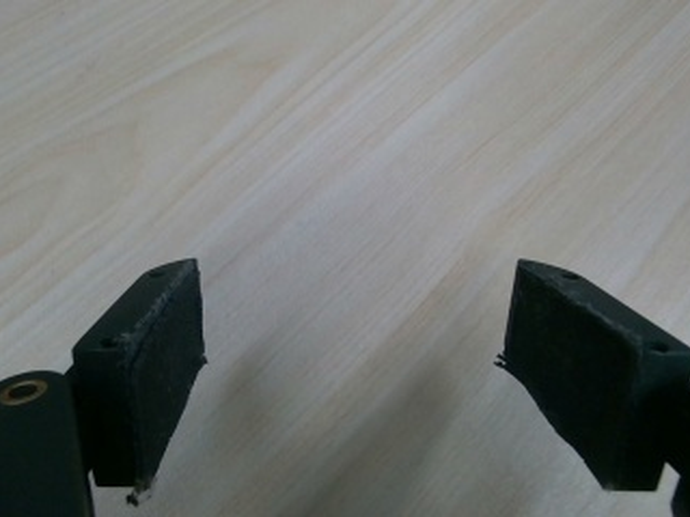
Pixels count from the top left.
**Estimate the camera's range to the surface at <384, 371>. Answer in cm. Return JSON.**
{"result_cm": 12.4}

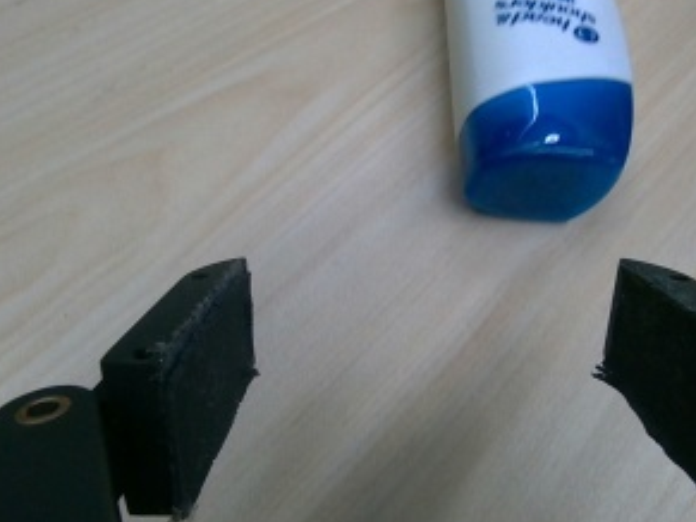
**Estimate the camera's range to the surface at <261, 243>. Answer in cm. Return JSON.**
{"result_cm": 15.4}

